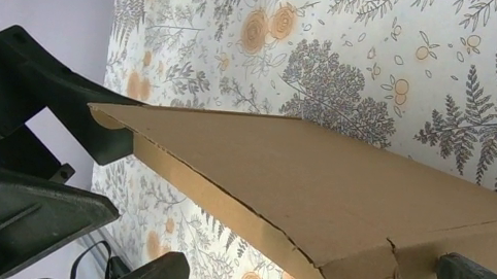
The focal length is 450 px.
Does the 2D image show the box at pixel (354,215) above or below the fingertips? above
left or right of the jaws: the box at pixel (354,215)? right
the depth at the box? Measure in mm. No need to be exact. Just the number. 157
